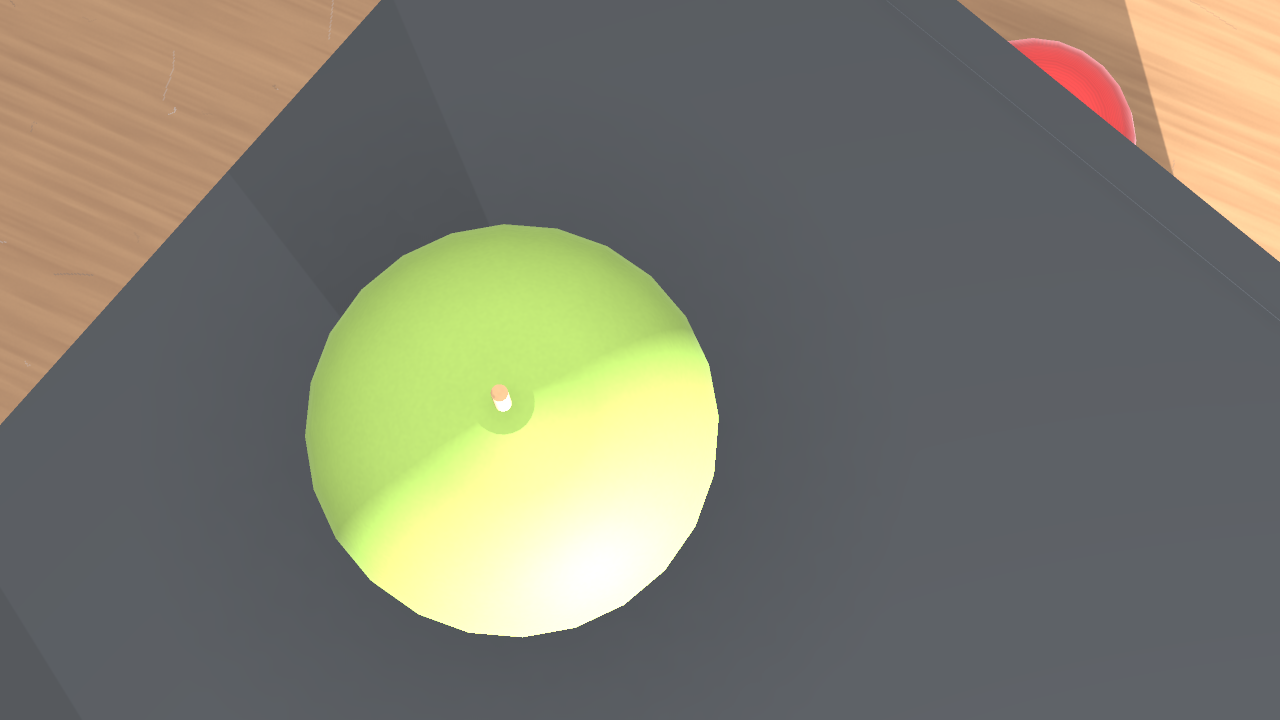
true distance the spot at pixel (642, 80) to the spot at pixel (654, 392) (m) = 0.081
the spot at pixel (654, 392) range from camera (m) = 0.417
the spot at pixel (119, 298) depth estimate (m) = 0.473
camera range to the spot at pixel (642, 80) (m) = 0.478
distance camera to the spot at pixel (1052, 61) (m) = 0.876
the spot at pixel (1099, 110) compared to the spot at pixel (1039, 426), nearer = spot at pixel (1039, 426)
